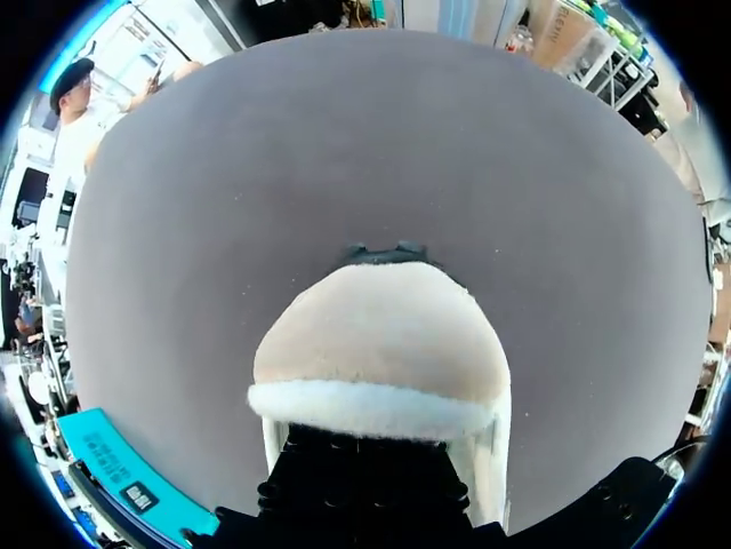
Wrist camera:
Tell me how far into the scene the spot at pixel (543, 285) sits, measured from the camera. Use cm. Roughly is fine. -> 13 centimetres.
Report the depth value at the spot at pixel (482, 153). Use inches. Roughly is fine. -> 6 inches.
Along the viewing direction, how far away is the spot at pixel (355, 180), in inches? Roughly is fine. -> 6 inches.
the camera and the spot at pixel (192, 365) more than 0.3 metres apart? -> No.
